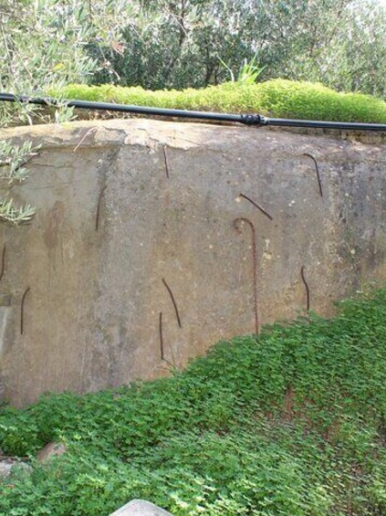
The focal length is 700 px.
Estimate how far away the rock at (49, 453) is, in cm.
539.8
